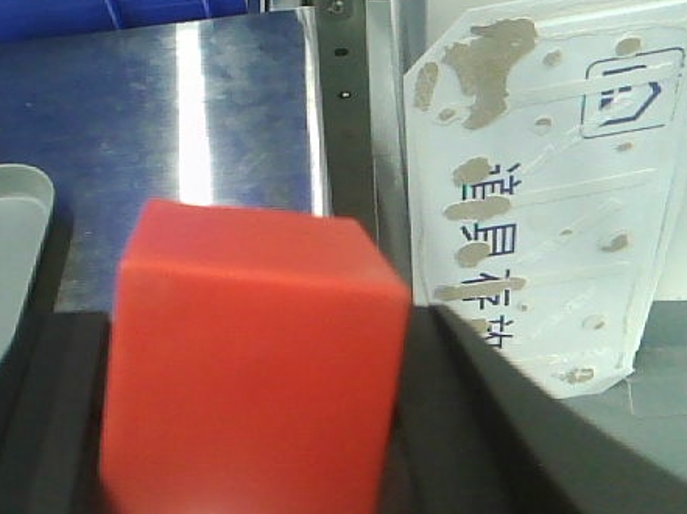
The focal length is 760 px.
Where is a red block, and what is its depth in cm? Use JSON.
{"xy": [260, 318], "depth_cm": 8.9}
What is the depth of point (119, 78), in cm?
49.4
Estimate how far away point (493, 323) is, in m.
1.042
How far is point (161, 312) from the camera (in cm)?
8.9
